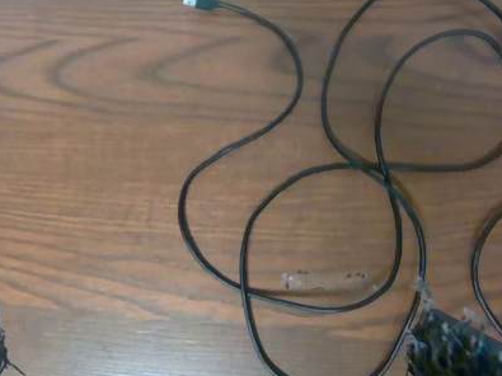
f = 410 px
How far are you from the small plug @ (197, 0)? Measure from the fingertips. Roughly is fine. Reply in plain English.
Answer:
From the end effector fingertips to the small plug @ (197, 0) it is 41 cm.
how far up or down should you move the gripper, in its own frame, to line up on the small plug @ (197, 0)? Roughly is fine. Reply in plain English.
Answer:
The TCP, moving up or down in the gripper's frame to center on the small plug @ (197, 0), needs to go 8 cm up.
